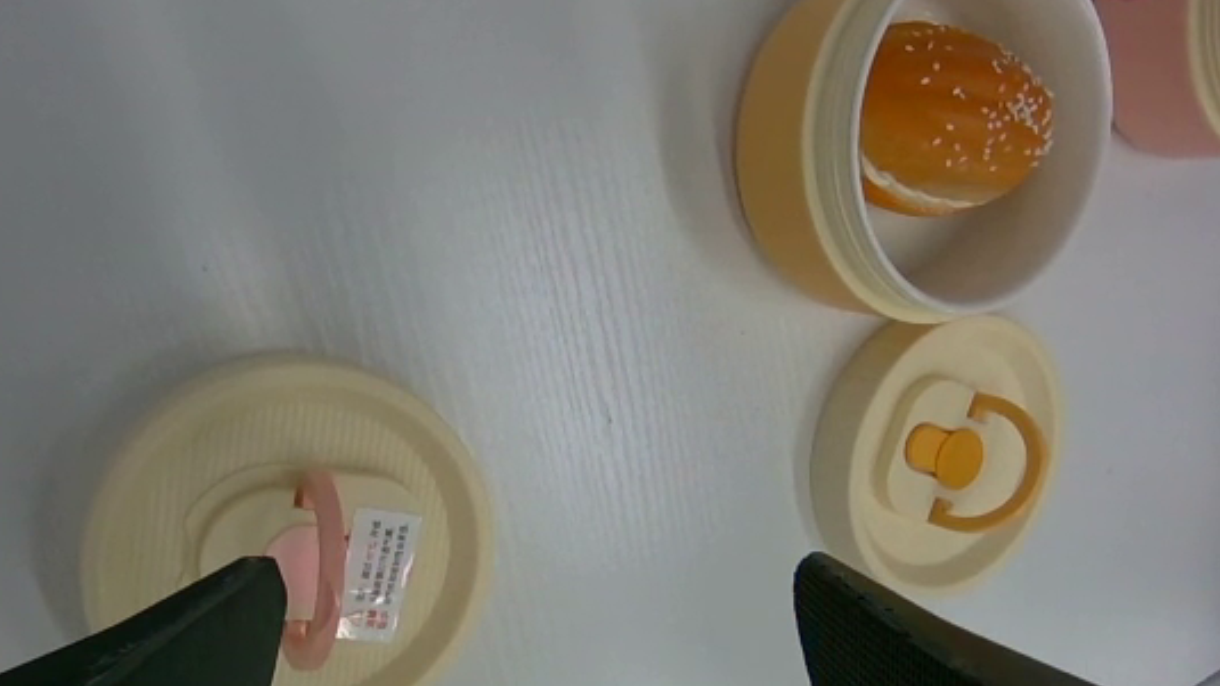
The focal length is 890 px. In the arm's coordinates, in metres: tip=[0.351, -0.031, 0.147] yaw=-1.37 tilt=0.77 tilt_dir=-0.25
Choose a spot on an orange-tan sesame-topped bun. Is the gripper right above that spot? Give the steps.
Orange-tan sesame-topped bun: pixel (956, 115)
Where the gripper would land: (376, 461)
Error right in the image ≈ 0.165 m
Error up in the image ≈ 0.098 m
Image right, in the arm's axes = (cos(yaw), sin(yaw)) = (cos(-1.37), sin(-1.37)) = (0.199, -0.980)
Image up, in the arm's axes = (-sin(yaw), cos(yaw)) = (0.980, 0.199)
Move = error right × image right + error up × image up = 0.165 × (0.199, -0.980) + 0.098 × (0.980, 0.199) = (0.129, -0.142) m
Target = tip + move = (0.351, -0.031) + (0.129, -0.142) = (0.480, -0.173) m
Length of the move = √(0.129² + (-0.142)²) = 0.192 m
Lined up (within 0.02 m)? 0.192 ≥ 0.02, so no
